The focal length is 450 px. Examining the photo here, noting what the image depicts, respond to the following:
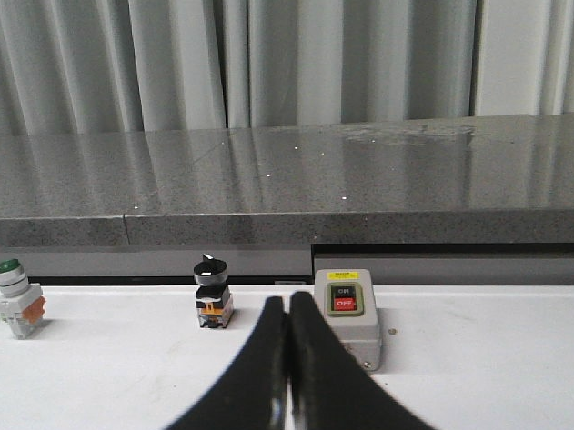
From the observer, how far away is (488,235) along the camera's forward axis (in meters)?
0.487

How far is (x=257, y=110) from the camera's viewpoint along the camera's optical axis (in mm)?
1114

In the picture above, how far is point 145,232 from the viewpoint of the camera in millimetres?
539

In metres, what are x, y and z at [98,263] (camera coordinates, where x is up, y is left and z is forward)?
(-0.062, 0.241, 0.577)

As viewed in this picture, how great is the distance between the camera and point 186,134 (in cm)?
107.5

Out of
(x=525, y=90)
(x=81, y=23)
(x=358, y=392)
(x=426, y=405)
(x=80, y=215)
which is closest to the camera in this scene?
(x=358, y=392)

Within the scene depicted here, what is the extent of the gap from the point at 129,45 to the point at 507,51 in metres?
0.890

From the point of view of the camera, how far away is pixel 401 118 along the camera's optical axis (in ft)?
3.619

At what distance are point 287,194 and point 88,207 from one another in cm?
25.7

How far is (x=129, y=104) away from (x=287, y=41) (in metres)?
0.432

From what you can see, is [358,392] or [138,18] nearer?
[358,392]

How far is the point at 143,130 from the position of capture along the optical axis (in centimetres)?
117.9

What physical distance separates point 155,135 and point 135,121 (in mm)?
126

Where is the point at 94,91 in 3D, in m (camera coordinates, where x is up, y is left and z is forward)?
(0.326, 0.508, 1.179)

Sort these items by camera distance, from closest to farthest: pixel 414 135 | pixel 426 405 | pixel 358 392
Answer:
pixel 358 392 < pixel 426 405 < pixel 414 135

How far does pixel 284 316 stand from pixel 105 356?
403mm

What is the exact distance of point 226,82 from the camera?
1.111 m

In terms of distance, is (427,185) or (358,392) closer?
(358,392)

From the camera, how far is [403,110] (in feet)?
3.596

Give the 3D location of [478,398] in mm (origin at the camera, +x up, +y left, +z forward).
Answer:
(-145, -151, 361)

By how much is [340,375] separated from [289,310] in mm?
28

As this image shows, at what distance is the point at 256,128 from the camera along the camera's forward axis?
3.641 feet

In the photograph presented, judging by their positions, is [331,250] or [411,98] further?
[411,98]
